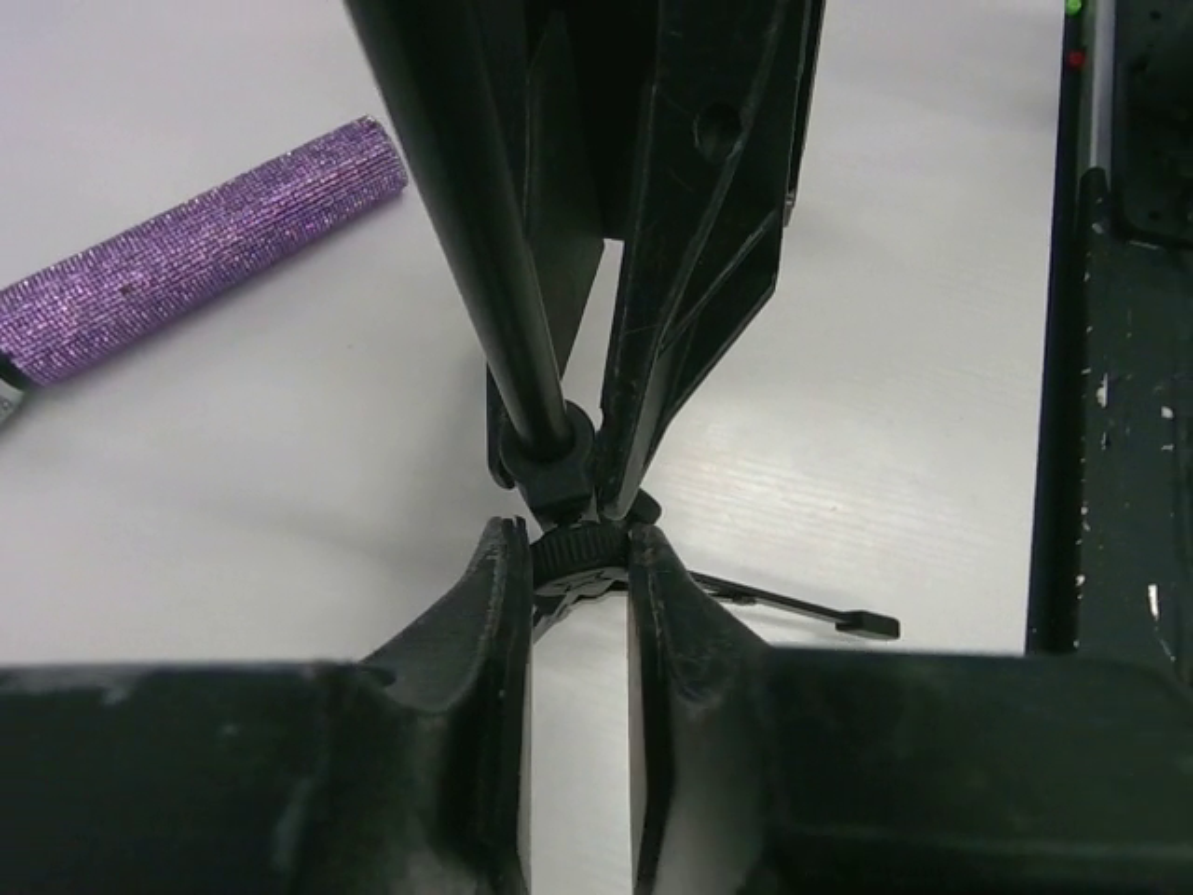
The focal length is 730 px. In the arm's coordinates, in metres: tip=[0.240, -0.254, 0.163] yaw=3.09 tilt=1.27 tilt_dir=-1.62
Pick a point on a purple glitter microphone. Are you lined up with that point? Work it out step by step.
Purple glitter microphone: at (101, 299)
Where the gripper would land if it went straight down: (581, 540)
Error right in the picture: about -0.199 m
Error up in the picture: about 0.132 m
Picture right, in the arm's axes = (cos(yaw), sin(yaw)) = (cos(3.09), sin(3.09)) = (-0.999, 0.052)
Picture up, in the arm's axes = (-sin(yaw), cos(yaw)) = (-0.052, -0.999)
Move = error right * picture right + error up * picture up = -0.199 * (-0.999, 0.052) + 0.132 * (-0.052, -0.999) = (0.192, -0.142) m
Target = tip + move = (0.240, -0.254) + (0.192, -0.142) = (0.432, -0.396) m
Distance to move = sqrt(0.192^2 + (-0.142)^2) = 0.239 m
Lined up (within 0.02 m)? 0.239 >= 0.02, so no
